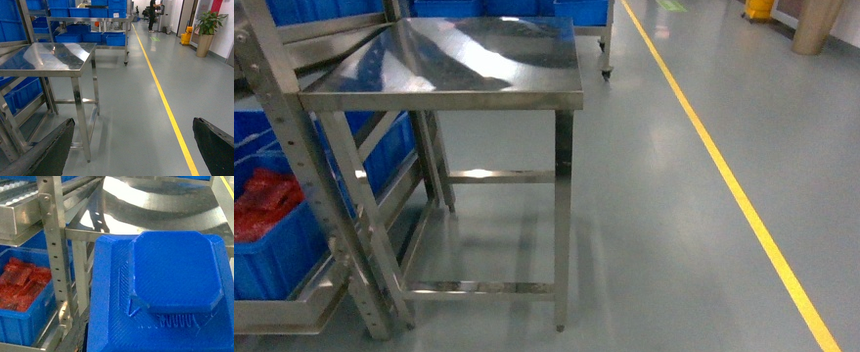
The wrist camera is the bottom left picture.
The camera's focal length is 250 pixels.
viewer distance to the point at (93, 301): 7 centimetres
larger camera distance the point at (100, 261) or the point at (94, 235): The point at (94, 235)
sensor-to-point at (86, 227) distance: 81 centimetres
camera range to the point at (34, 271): 125 centimetres
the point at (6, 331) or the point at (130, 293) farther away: The point at (6, 331)
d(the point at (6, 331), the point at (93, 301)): 95 centimetres
